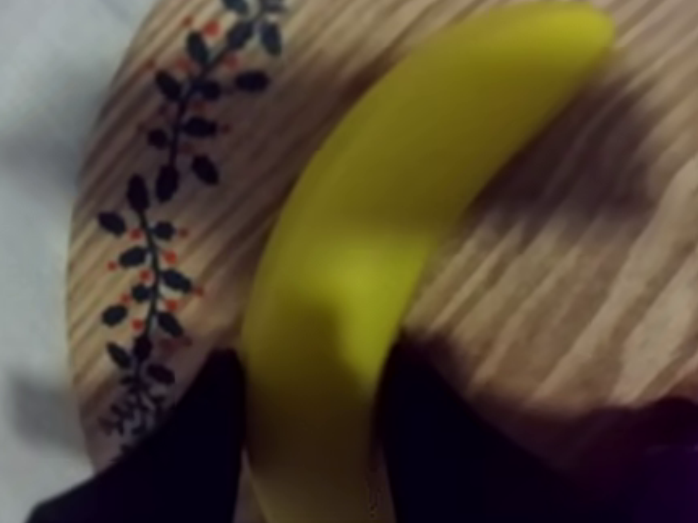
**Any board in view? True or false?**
true

